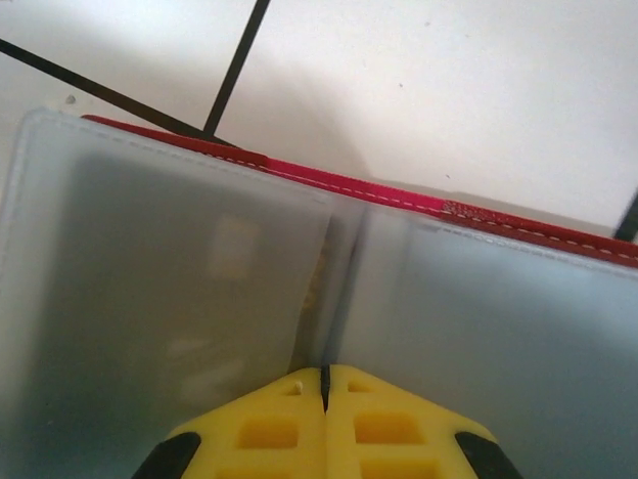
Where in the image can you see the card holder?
(155, 300)

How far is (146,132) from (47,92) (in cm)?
4.3

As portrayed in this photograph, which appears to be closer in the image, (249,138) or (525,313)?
(525,313)

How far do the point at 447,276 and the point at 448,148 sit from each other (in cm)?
2.9

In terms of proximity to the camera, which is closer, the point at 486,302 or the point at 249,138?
the point at 486,302

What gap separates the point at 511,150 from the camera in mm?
87

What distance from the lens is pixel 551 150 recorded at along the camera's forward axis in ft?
0.279

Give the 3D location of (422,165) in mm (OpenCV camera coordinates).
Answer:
(24, -17, 93)

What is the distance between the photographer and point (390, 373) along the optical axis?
3.51 inches

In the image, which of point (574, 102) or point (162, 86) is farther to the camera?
point (162, 86)

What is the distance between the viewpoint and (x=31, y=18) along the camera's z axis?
131mm

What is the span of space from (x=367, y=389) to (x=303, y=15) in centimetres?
9.0

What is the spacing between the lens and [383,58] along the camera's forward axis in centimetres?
9.6

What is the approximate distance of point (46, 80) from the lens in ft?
0.423

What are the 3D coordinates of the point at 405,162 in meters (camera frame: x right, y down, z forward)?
(0.020, -0.018, 0.094)

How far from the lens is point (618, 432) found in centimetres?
7.7

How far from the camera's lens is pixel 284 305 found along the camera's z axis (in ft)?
0.281
